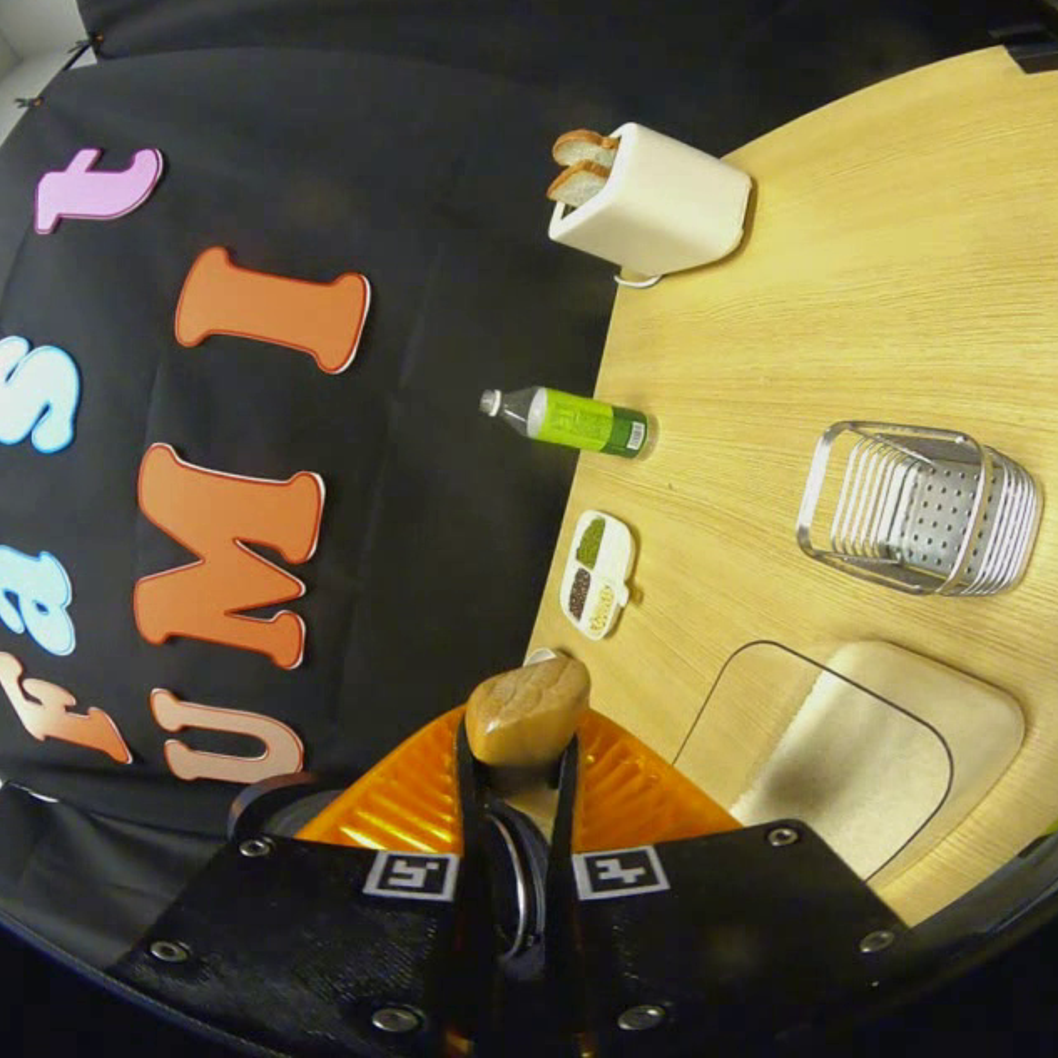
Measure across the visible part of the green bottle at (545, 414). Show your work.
Actual span ≈ 18.6 cm
Edge pixels: (482, 399), (647, 440)
Span in pixels = √((647 - 482)² + (440 - 399)²) = 170 px
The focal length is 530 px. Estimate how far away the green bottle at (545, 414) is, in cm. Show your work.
Depth = focal length · actual span / span in pixels = 530 · 18.6 / 170 = 58.0 cm
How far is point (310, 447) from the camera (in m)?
0.73
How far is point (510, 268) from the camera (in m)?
0.75
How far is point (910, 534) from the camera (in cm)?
25.0
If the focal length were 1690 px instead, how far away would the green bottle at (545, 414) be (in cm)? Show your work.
Depth = focal length · actual span / span in pixels = 1690 · 18.6 / 170 = 184.9 cm
